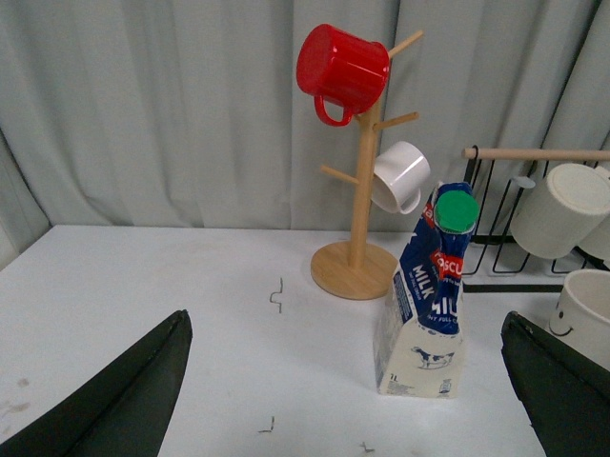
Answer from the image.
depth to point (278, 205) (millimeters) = 603
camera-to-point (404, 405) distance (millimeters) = 365
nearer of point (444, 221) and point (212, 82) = point (444, 221)
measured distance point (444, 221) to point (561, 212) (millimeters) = 232
